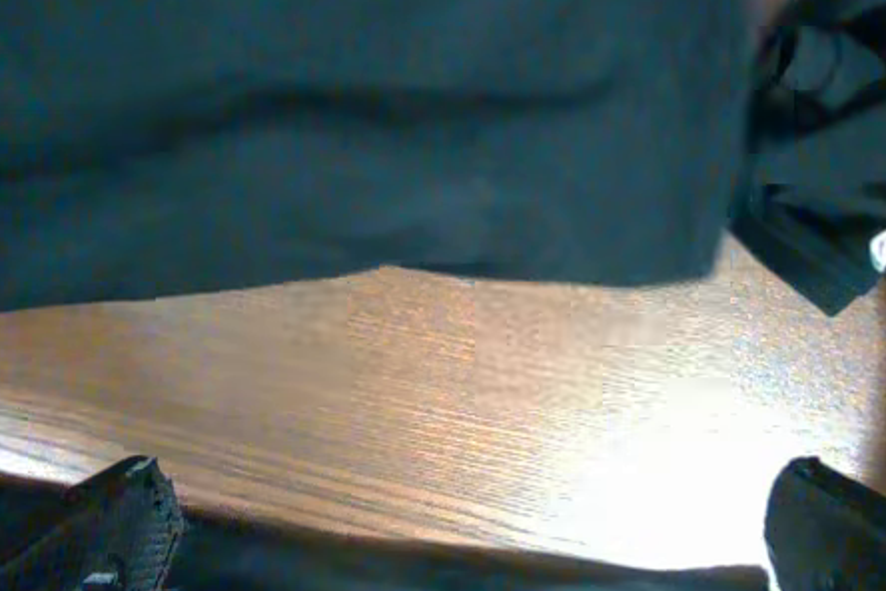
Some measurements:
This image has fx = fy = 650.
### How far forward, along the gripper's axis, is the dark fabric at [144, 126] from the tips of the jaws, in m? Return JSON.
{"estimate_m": 0.200}

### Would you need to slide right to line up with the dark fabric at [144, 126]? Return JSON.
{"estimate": false}

